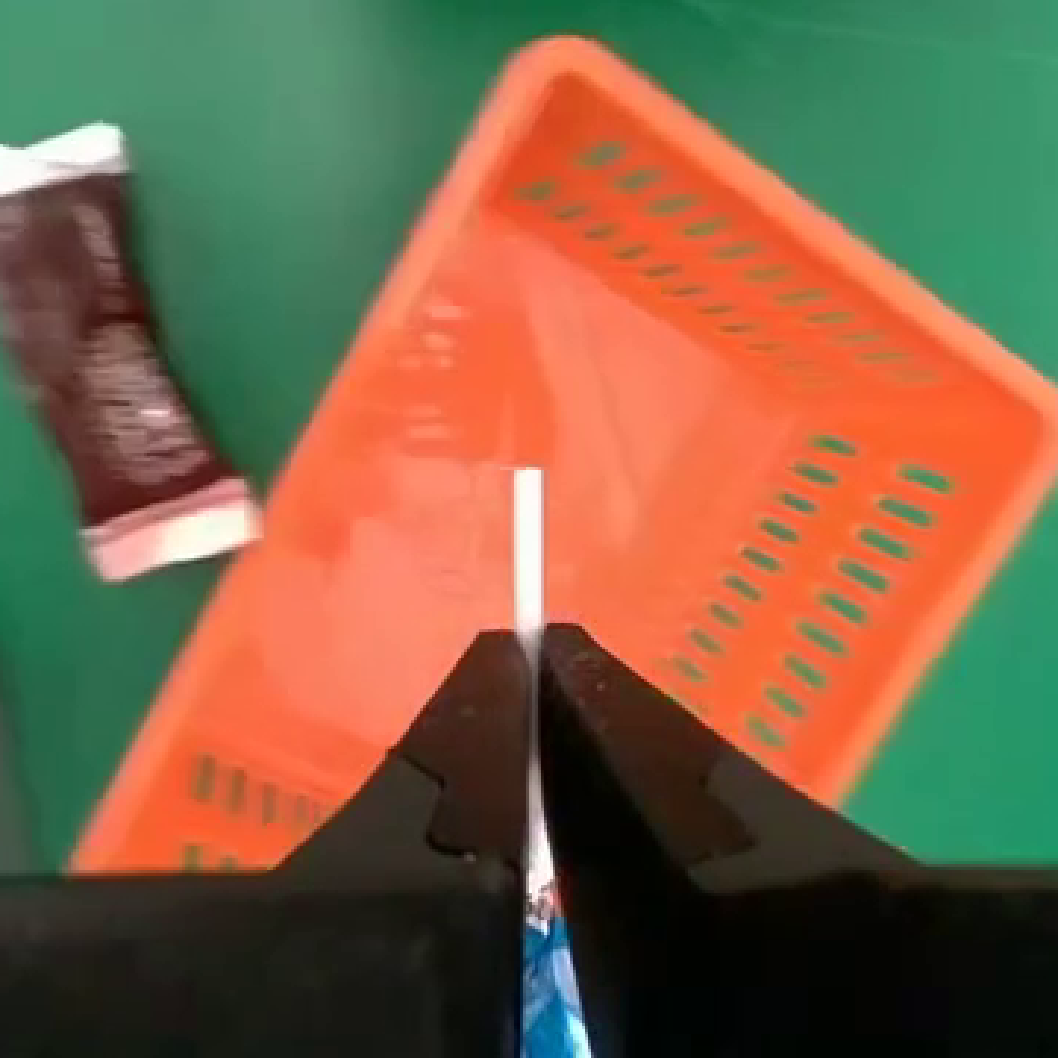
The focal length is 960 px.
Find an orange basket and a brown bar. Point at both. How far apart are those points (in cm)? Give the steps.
Orange basket: pixel (727, 501), depth: about 21.2 cm
Brown bar: pixel (95, 354), depth: about 16.8 cm
Difference across the image: about 12.6 cm
Depth difference = 21.2 - 16.8 = 4.4 cm
Distance = sqrt(difference across the image^2 + depth difference^2) = sqrt(12.6^2 + 4.4^2) = 13.3 cm
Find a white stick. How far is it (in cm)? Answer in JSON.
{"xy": [527, 559], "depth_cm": 10.9}
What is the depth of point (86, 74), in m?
0.168
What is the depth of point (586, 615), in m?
0.212
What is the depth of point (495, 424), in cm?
19.8
